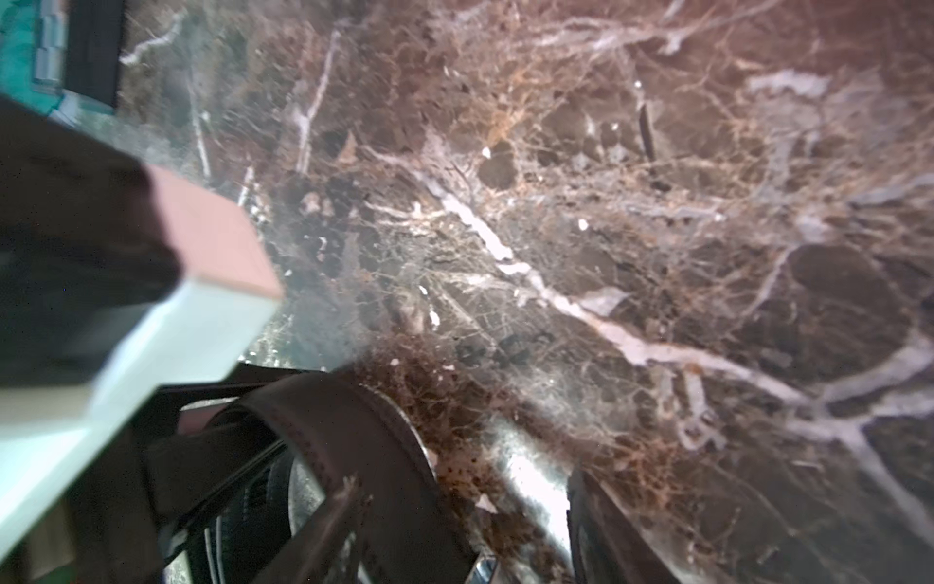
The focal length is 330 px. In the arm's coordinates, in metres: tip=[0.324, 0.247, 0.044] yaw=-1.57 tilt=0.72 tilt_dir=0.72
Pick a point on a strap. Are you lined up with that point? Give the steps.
Strap: at (373, 445)
Where the gripper would land, going straight down: (506, 450)
Error right in the picture ≈ -0.036 m
Error up in the picture ≈ 0.004 m
Picture right, in the arm's axes = (cos(yaw), sin(yaw)) = (cos(-1.57), sin(-1.57)) = (0.001, -1.000)
Picture up, in the arm's axes = (-sin(yaw), cos(yaw)) = (1.000, 0.001)
Move = error right × picture right + error up × picture up = -0.036 × (0.001, -1.000) + 0.004 × (1.000, 0.001) = (0.004, 0.036) m
Goal = tip + move = (0.324, 0.247) + (0.004, 0.036) = (0.328, 0.283) m
Length of the move = √(0.004² + 0.036²) = 0.036 m
Lined up (within 0.02 m)? 0.036 ≥ 0.02, so no
